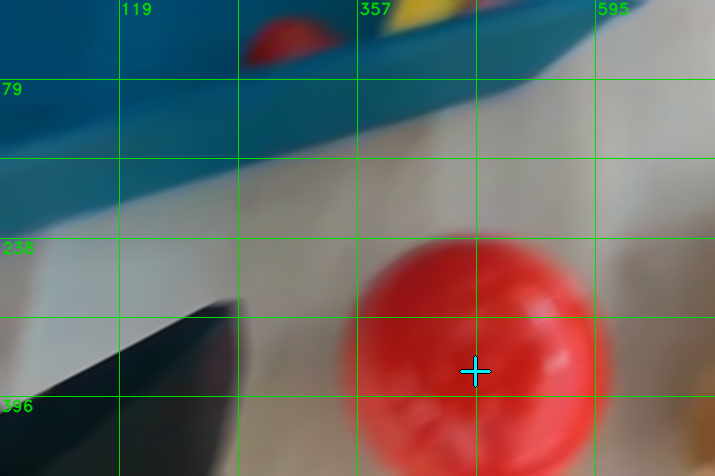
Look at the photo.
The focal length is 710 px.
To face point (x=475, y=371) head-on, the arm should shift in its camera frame down.
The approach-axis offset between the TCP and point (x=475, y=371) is 1.9 centimetres.
